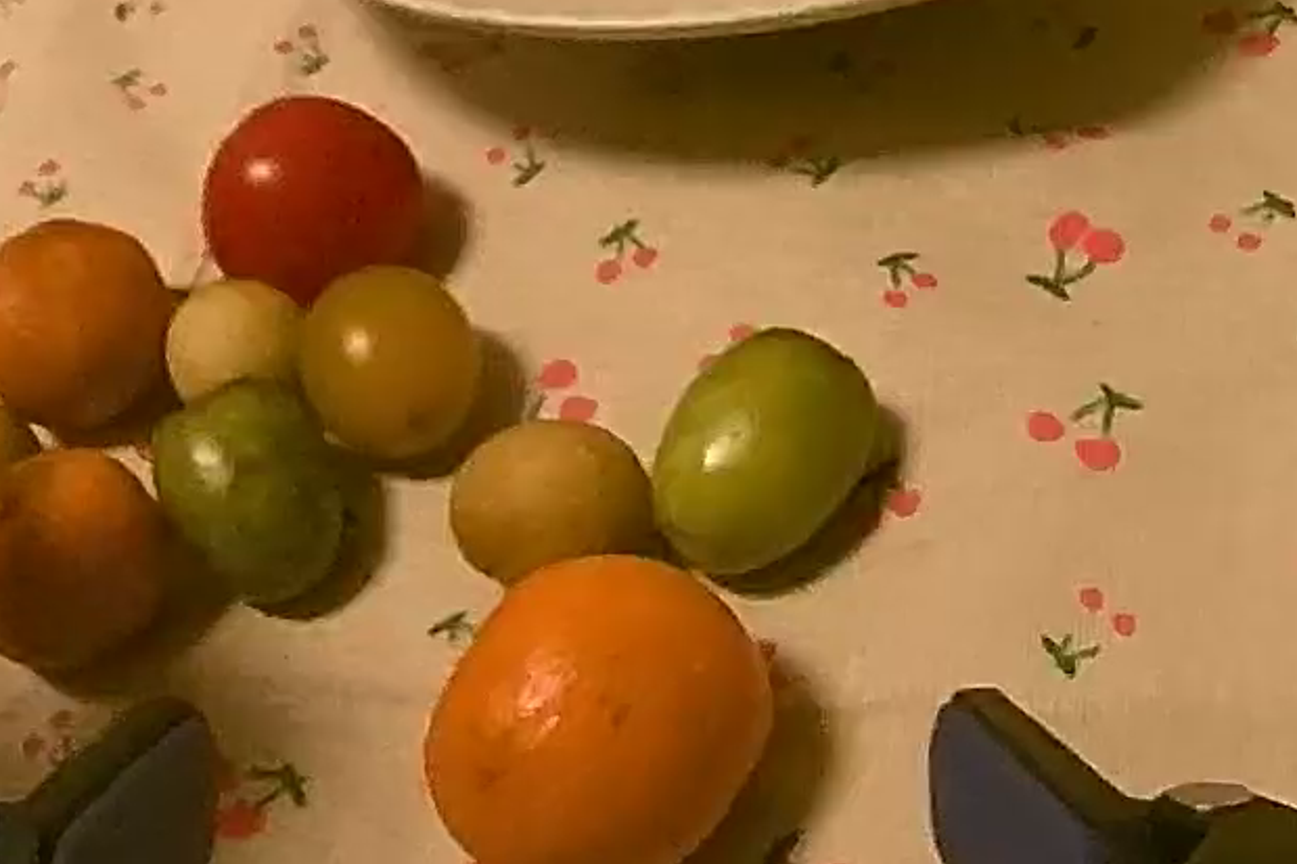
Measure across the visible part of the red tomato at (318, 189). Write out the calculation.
True size ≈ 3.8 cm
Edge pixels: (208, 240), (408, 149)
Size in the image = √((408 - 208)² + (240 - 149)²) = 220 px
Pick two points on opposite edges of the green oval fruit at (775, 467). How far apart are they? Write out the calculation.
True size ≈ 2.7 cm
Edge pixels: (684, 391), (833, 515)
Size in the image = √((833 - 684)² + (515 - 391)²) = 194 px
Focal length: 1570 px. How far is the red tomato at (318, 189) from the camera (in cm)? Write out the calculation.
Depth = focal length × true size / size in the image = 1570 × 3.8 / 220 = 27.1 cm
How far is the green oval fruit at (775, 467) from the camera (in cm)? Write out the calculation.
Depth = focal length × true size / size in the image = 1570 × 2.7 / 194 = 21.9 cm
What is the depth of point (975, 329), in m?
0.236
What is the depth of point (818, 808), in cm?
19.2
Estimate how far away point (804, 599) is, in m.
0.212
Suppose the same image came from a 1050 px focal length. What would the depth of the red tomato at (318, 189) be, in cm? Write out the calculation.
Depth = focal length × true size / size in the image = 1050 × 3.8 / 220 = 18.1 cm
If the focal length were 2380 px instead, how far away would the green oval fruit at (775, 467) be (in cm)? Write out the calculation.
Depth = focal length × true size / size in the image = 2380 × 2.7 / 194 = 33.1 cm
